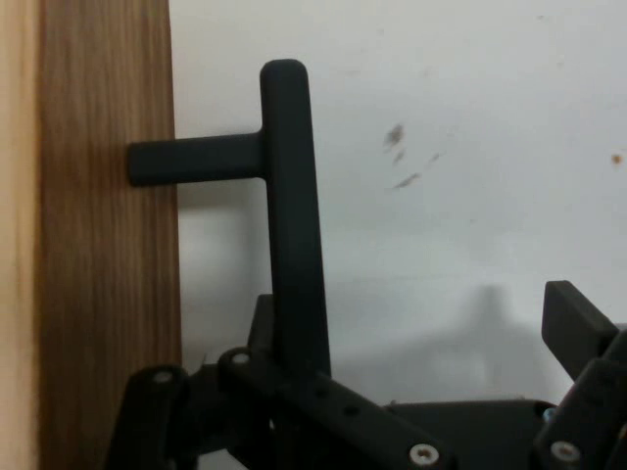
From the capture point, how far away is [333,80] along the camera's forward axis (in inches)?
10.10

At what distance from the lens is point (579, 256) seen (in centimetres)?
23.3

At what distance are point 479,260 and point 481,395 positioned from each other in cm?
5.1

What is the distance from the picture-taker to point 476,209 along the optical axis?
240 mm

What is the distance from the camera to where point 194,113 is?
0.26 m

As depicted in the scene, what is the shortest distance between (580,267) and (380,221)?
0.08 meters

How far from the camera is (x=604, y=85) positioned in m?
0.24

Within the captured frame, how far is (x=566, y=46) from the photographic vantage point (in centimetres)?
25.0

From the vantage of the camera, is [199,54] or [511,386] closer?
[511,386]

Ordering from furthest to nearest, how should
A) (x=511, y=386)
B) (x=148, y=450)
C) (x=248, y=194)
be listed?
(x=248, y=194) → (x=511, y=386) → (x=148, y=450)

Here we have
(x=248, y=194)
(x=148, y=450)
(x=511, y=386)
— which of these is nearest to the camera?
(x=148, y=450)

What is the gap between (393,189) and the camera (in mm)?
245

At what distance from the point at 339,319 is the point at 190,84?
0.12 meters

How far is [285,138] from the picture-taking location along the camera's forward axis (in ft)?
0.56

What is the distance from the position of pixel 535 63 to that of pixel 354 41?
7.6cm

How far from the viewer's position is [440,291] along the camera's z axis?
9.25 inches

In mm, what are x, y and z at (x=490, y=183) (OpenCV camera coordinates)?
(71, -21, 241)

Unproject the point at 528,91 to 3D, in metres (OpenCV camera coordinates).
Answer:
(0.089, -0.059, 0.247)

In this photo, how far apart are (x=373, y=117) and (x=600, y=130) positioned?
91 mm

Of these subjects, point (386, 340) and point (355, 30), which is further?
point (355, 30)

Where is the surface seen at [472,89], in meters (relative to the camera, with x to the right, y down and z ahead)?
(0.066, -0.061, 0.250)

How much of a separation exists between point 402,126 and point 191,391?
0.16 metres
